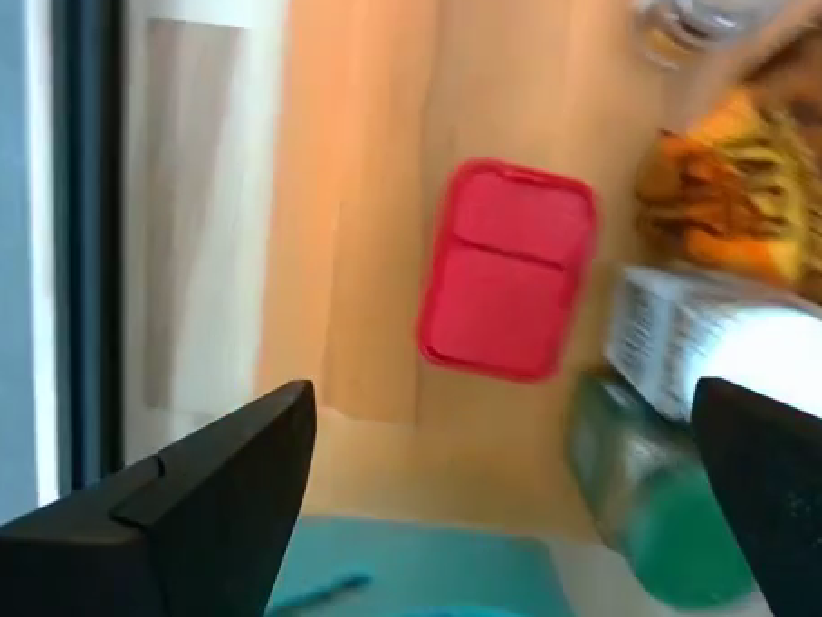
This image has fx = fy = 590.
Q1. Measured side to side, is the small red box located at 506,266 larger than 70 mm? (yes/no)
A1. No.

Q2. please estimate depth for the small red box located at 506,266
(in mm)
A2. 177

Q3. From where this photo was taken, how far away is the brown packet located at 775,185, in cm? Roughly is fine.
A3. 18

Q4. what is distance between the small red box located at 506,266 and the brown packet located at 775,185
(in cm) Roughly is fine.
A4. 9

